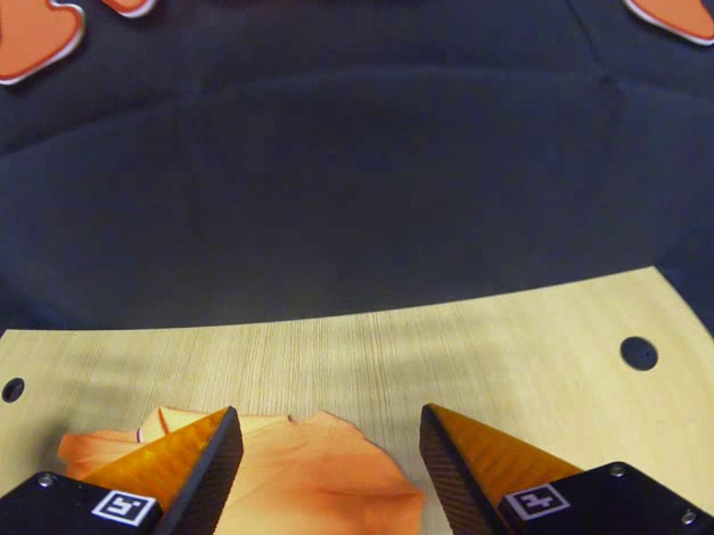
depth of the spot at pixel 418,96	23.2 centimetres
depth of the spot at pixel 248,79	21.3 centimetres
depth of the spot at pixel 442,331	38.7 centimetres
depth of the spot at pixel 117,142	23.5 centimetres
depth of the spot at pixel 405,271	37.1 centimetres
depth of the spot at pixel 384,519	21.7 centimetres
